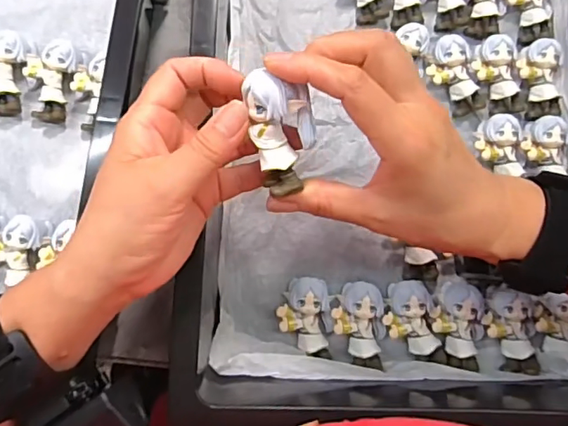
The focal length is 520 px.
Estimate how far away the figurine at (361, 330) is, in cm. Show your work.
Edges: (360, 281), (356, 364)
Actual size ≈ 6.1 cm
Size in pixels = √((360 - 356)² + (364 - 281)²) = 83 px
Depth = focal length × actual size / size in pixels = 520 × 6.1 / 83 = 38.2 cm
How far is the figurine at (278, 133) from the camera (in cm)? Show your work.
Edges: (262, 68), (287, 197)
Actual size ≈ 6.7 cm
Size in pixels = √((287 - 262)² + (197 - 68)²) = 131 px
Depth = focal length × actual size / size in pixels = 520 × 6.7 / 131 = 26.6 cm
